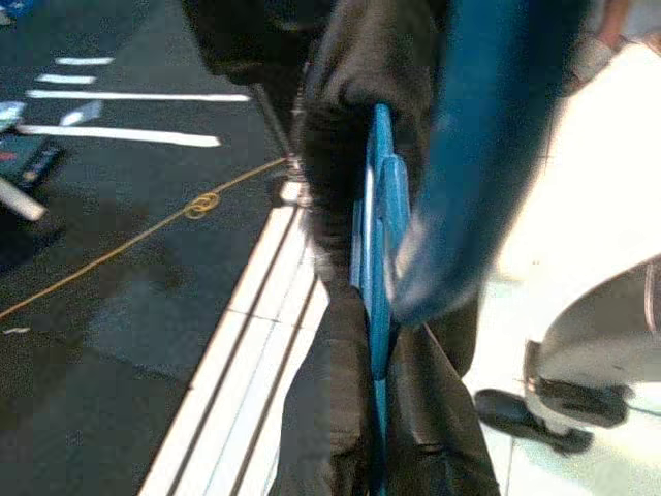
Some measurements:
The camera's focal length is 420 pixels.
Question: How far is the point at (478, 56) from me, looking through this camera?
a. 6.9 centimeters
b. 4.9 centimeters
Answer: a

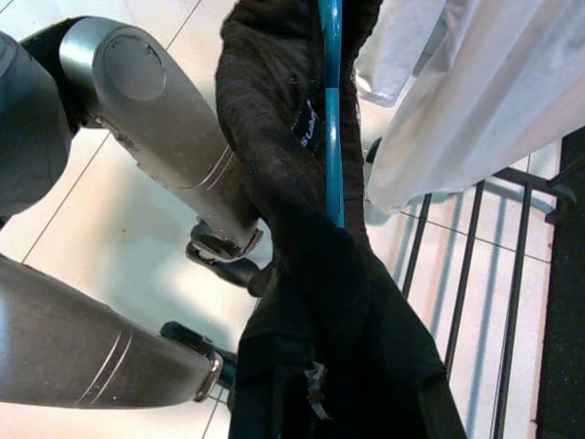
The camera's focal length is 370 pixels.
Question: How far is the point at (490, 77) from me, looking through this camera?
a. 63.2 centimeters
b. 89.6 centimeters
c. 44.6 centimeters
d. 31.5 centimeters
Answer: c

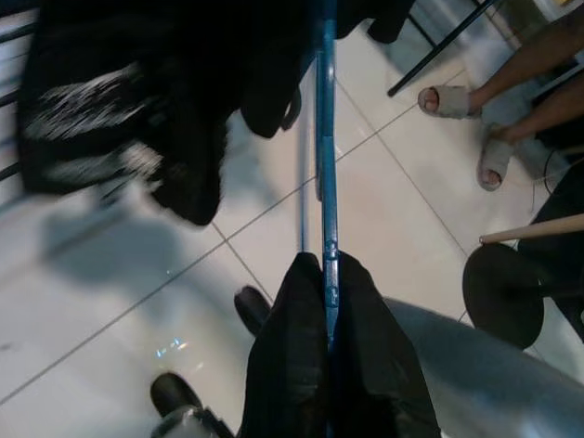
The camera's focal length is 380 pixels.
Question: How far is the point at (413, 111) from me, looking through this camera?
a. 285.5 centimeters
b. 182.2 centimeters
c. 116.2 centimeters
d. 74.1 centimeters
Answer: c

